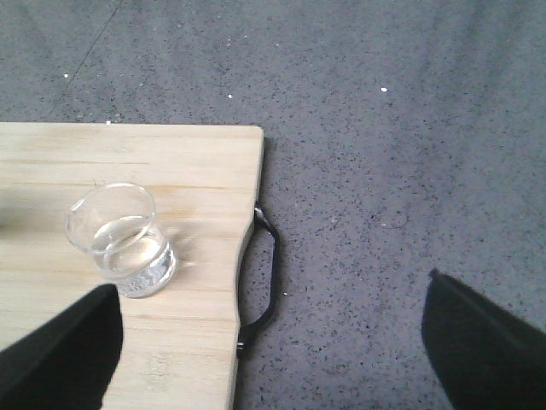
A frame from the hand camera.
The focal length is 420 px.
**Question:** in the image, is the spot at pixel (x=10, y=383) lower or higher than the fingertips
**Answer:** lower

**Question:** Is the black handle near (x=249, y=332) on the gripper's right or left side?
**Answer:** left

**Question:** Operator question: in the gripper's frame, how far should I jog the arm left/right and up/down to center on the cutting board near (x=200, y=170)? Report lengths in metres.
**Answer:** left 0.059 m, down 0.027 m

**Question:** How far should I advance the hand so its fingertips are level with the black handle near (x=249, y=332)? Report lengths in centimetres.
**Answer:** 11.1 cm

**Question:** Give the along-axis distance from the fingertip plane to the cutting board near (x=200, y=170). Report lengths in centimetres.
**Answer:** 22.2 cm

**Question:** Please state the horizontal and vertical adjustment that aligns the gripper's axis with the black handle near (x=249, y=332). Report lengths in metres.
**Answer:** left 0.015 m, down 0.096 m

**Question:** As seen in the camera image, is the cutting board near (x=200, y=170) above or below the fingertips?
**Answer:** above

